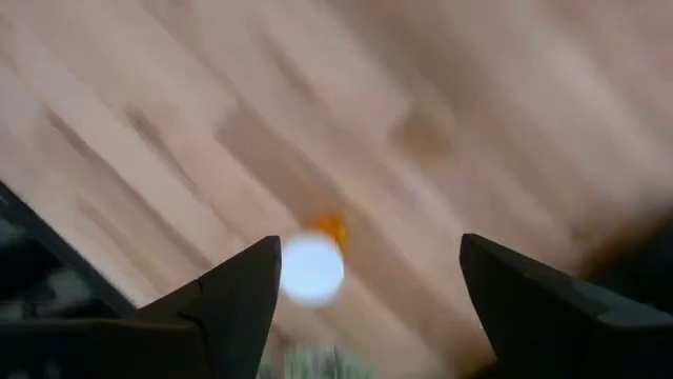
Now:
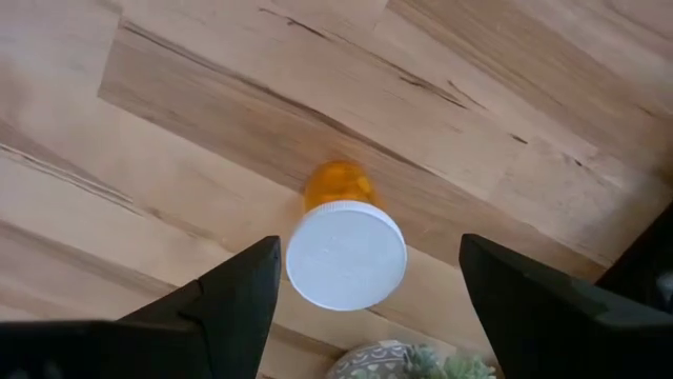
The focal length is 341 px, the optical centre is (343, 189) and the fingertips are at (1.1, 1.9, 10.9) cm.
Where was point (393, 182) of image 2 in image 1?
[359, 238]
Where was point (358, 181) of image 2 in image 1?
[338, 229]
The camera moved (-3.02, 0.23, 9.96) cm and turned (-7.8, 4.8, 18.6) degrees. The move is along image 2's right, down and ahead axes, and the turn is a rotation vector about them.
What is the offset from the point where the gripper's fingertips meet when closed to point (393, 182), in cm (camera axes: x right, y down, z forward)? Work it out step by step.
Same point in image 1: (359, 238)
Lens distortion: small
Without the rotation = (359, 238) rotated by (7.8, -4.8, -18.6) degrees = (338, 189)
Disparity in x = 338 − 393 = -55 px
Pixels from centre = 338 − 343 = -5 px
Depth = (focal length × move right − pixels from centre × move ahead) / disparity = (341 × (-3.02) − (-5) × 9.96) / (-55) = (-1029.82 − (-49.8)) / (-55) = -980.02 / (-55) = 17.8 cm
Right of the camera = (x − centre x) × depth / focal length = (393 − 343) × 17.8 / 341 = 2.6 cm
Down from the camera = (y − centre y) × depth / focal length = (182 − 189) × 17.8 / 341 = -0.4 cm
From the fingertips = (right, down, depth) − fingertips = (2.6, -0.4, 17.8) − (1.1, 1.9, 10.9) = (1.5, -2.3, 6.9) cm
Between the fingers? no
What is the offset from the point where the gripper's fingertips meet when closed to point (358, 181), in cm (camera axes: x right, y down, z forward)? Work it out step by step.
Same point in image 1: (338, 229)
Lens distortion: small
Without the rotation = (338, 229) rotated by (7.8, -4.8, -18.6) degrees = (315, 187)
Disparity in x = 315 − 358 = -43 px
Pixels from centre = 315 − 343 = -28 px
Depth = (focal length × move right − pixels from centre × move ahead) / disparity = (341 × (-3.02) − (-28) × 9.96) / (-43) = (-1029.82 − (-278.88)) / (-43) = -750.94 / (-43) = 17.5 cm
Right of the camera = (x − centre x) × depth / focal length = (358 − 343) × 17.5 / 341 = 0.8 cm
Down from the camera = (y − centre y) × depth / focal length = (181 − 189) × 17.5 / 341 = -0.4 cm
From the fingertips = (right, down, depth) − fingertips = (0.8, -0.4, 17.5) − (1.1, 1.9, 10.9) = (-0.3, -2.3, 6.6) cm
Between the fingers? no
